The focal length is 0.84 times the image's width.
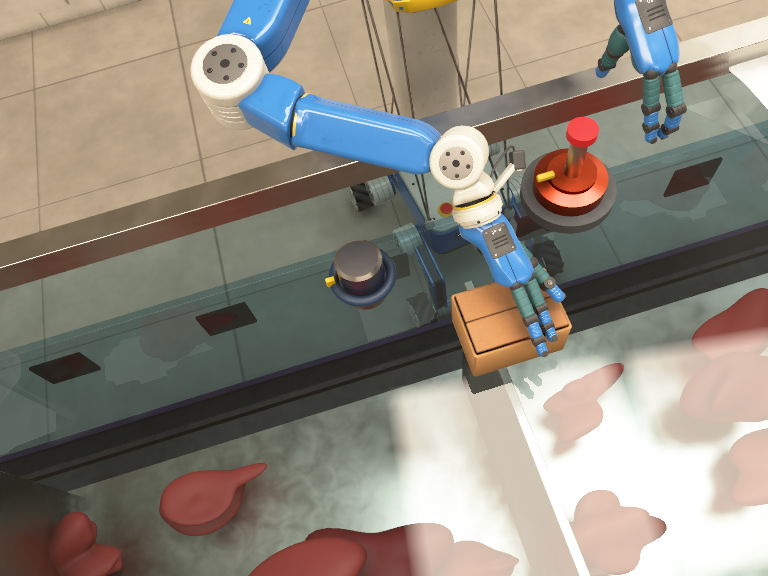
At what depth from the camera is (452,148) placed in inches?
31.08

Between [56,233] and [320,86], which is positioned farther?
[320,86]

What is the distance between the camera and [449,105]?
1.678m

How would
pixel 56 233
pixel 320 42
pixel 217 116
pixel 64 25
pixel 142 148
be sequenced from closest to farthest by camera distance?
pixel 217 116, pixel 56 233, pixel 142 148, pixel 320 42, pixel 64 25

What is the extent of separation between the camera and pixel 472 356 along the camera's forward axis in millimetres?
884

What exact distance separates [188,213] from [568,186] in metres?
0.607

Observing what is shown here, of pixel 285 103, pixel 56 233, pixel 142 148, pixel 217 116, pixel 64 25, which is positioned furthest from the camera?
pixel 64 25

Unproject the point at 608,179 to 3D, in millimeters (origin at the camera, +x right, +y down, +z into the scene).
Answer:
(361, -175, 1044)

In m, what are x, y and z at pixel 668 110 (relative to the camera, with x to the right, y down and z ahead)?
(0.328, -0.204, 0.747)

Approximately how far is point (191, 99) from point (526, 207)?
1.836 meters

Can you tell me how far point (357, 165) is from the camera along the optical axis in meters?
1.073

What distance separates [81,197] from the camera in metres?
2.326

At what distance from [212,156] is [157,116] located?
1.049 feet

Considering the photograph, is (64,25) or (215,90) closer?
(215,90)

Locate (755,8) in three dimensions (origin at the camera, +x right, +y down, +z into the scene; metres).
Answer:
(1.376, -1.035, 2.403)

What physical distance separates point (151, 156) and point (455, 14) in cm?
138.4

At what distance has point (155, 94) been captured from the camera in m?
2.520

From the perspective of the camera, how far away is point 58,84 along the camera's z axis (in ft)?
8.533

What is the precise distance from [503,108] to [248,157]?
143.3cm

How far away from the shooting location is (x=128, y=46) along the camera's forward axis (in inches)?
104.70

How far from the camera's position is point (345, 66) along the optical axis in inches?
97.78

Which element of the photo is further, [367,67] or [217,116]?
[367,67]

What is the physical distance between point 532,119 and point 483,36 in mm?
1544
